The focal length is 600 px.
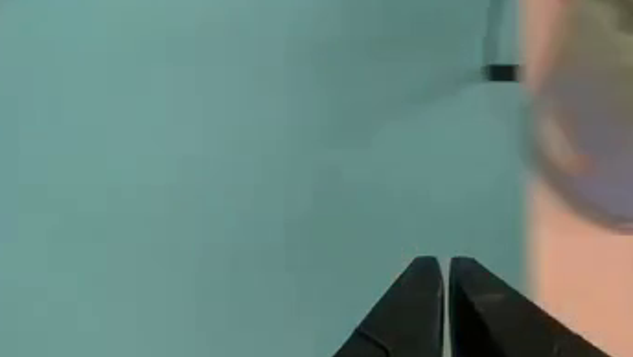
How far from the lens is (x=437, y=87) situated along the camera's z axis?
0.36 meters

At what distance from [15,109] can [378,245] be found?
0.831 feet

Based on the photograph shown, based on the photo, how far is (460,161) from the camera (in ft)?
1.12

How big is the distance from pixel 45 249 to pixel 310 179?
0.519 feet

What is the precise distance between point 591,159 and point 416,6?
0.883 feet

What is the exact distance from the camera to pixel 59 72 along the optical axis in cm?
41.9

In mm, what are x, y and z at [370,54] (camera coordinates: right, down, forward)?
(36, -79, 381)

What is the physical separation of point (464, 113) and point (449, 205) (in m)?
0.06

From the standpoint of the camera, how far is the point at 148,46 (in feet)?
1.36

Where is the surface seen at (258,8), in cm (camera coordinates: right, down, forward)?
(-3.7, -11.4, 41.2)

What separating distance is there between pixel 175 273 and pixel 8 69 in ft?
0.64

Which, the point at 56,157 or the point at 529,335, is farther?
the point at 56,157

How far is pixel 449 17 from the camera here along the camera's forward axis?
0.38m

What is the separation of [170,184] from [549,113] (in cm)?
26.2

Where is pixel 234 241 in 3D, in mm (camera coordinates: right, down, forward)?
(-45, 36, 348)

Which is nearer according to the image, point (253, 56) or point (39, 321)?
point (39, 321)

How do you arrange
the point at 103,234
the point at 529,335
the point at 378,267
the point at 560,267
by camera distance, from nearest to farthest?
the point at 529,335 → the point at 560,267 → the point at 378,267 → the point at 103,234

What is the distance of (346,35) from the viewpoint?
1.279 ft

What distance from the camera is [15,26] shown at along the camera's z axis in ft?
1.45

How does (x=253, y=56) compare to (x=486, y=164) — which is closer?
(x=486, y=164)

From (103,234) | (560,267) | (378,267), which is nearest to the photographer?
(560,267)

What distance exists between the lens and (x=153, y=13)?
0.42m

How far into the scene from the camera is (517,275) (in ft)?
1.01
